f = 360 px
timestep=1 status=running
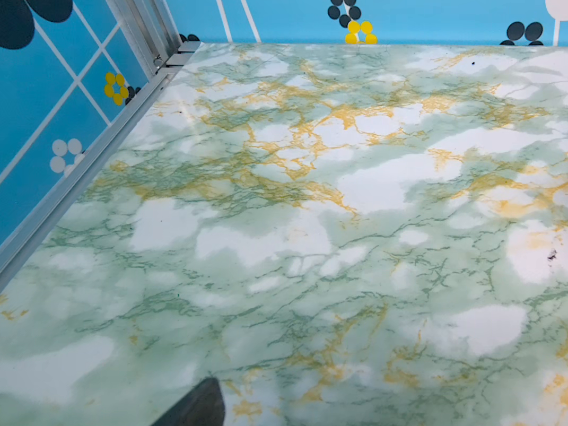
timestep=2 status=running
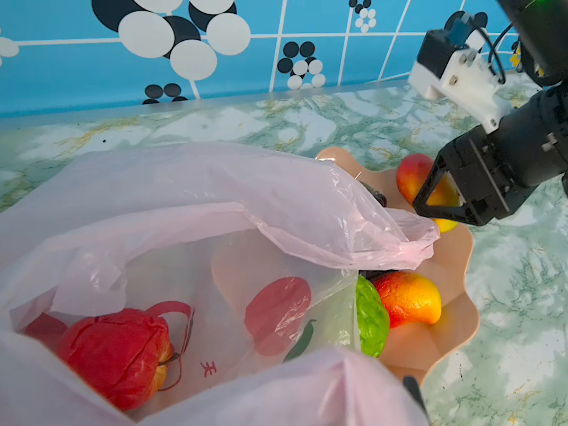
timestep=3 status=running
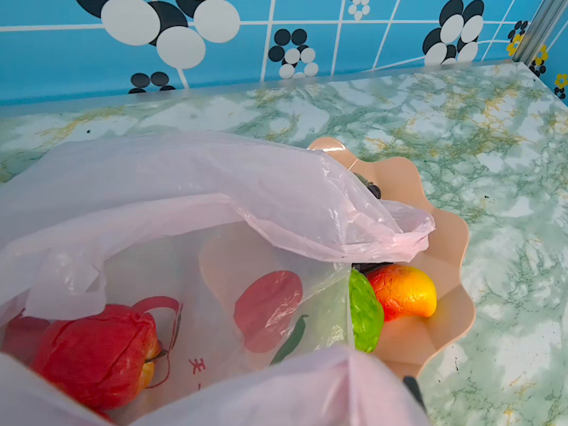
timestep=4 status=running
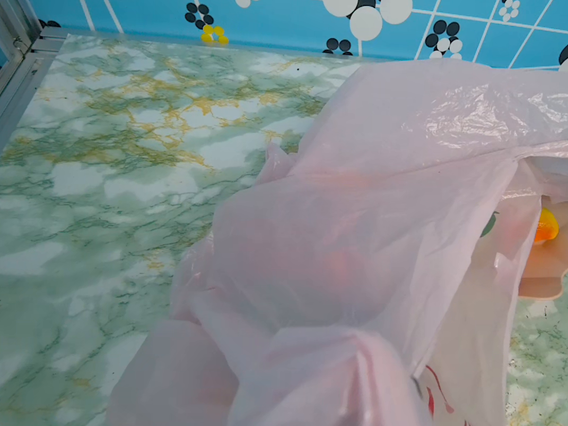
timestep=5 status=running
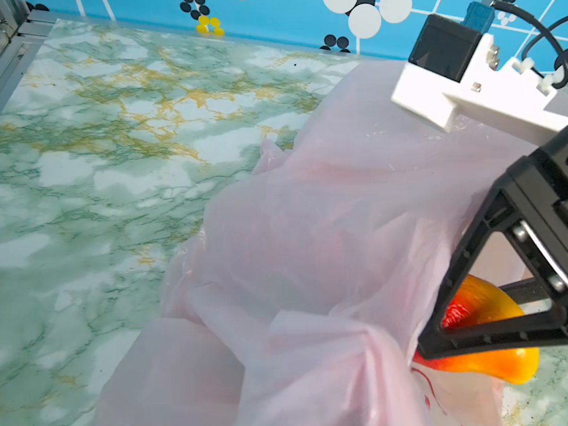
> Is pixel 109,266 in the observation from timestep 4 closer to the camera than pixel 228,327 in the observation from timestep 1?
no
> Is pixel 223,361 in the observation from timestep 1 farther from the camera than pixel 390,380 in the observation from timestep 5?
yes
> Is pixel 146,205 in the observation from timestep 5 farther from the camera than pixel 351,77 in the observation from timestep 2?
no
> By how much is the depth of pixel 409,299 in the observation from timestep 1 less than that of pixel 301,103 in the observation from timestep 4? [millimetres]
323 mm
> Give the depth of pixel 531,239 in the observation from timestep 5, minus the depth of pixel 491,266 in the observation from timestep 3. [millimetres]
-283 mm
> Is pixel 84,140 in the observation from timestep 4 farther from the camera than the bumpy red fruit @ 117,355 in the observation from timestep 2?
yes
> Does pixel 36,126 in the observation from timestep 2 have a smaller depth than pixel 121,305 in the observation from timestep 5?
no
